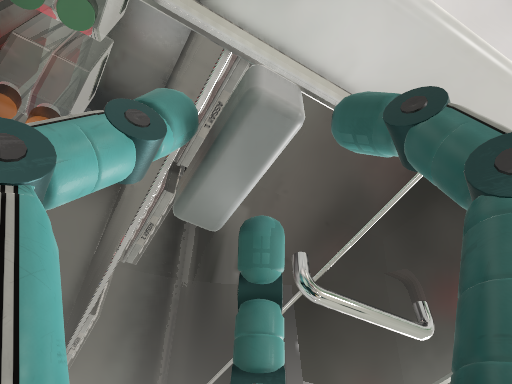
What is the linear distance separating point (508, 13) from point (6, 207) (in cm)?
131.7

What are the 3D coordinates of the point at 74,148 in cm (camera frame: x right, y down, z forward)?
(-3.9, -0.9, 8.5)

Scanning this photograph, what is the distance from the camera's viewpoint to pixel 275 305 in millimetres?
147

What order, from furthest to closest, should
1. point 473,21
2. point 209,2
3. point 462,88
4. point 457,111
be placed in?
1. point 473,21
2. point 462,88
3. point 209,2
4. point 457,111

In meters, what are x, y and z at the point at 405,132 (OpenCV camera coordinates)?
(0.038, -0.015, 0.101)

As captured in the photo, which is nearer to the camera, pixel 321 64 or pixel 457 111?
pixel 457 111

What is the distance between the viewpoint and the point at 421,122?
0.321 ft

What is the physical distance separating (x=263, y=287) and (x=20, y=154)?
98 mm

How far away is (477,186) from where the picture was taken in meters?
0.07

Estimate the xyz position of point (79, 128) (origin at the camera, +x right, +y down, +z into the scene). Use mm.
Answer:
(-40, -14, 89)

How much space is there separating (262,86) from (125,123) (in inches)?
1.51

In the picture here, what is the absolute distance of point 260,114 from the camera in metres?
0.11

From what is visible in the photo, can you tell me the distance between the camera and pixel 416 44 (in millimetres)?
185

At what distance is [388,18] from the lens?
0.18 metres

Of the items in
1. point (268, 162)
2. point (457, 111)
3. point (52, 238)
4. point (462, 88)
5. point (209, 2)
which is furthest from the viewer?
point (462, 88)

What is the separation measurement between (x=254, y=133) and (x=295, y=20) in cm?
8.7

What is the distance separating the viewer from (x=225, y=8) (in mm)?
172

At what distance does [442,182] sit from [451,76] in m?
0.13

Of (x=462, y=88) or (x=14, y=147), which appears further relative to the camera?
(x=462, y=88)

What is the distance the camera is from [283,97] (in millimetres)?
113

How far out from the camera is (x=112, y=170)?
0.309 feet

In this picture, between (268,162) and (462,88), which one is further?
(462,88)

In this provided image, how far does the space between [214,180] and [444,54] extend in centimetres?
13.4
